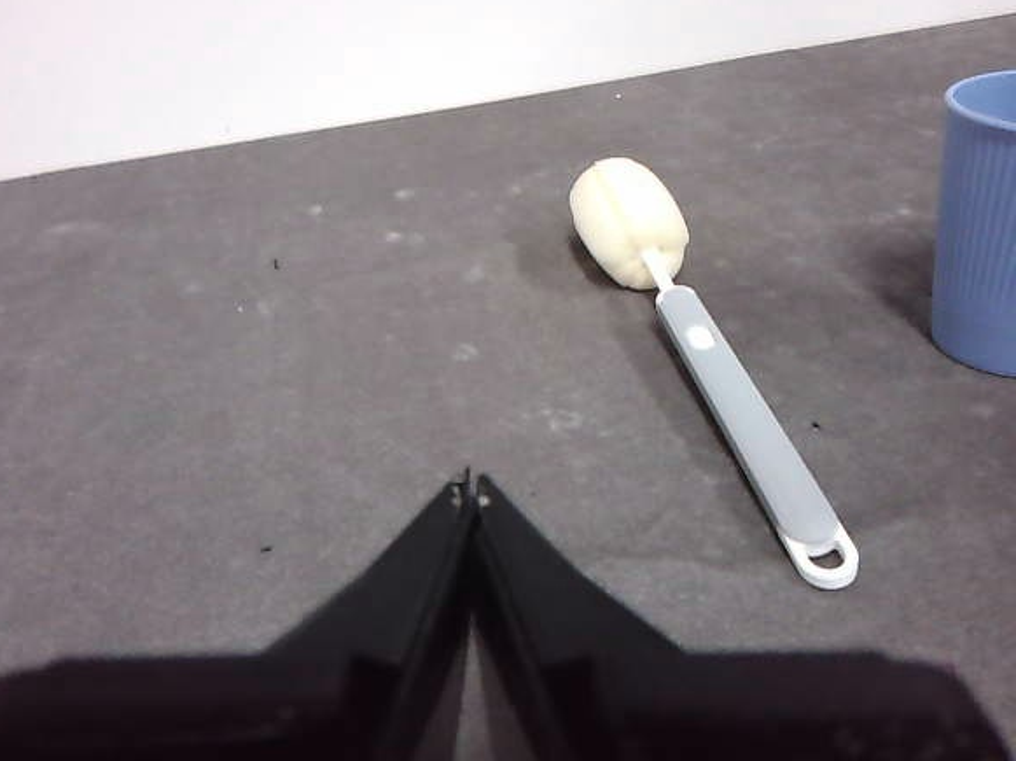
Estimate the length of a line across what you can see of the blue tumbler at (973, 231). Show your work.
True size ≈ 11.9 cm
Endpoints: (973, 77), (973, 368)
Size in pixels = 368 - 77 = 291 px
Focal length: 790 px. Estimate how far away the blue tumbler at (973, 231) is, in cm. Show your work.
Distance from the camera = focal length * true size / size in pixels = 790 * 11.9 / 291 = 32.3 cm
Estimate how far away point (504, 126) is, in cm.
68.0
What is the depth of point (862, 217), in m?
0.470
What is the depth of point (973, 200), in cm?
30.6
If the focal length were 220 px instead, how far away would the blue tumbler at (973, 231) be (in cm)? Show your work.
Distance from the camera = focal length * true size / size in pixels = 220 * 11.9 / 291 = 9.0 cm
